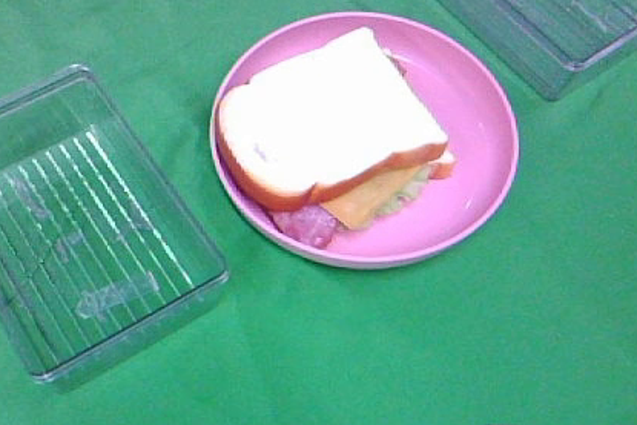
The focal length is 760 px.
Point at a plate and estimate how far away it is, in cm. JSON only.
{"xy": [450, 80], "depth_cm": 55.4}
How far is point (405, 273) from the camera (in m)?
0.506
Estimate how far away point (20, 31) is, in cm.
59.2
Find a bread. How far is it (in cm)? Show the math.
Position in the image: (330, 118)
Edges: (232, 176), (415, 96)
Apparent size = √((415 - 232)² + (176 - 96)²) = 200 px
Actual size ≈ 13.2 cm
Depth = focal length · actual size / apparent size = 760 · 13.2 / 200 = 50.2 cm
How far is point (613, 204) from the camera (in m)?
0.528
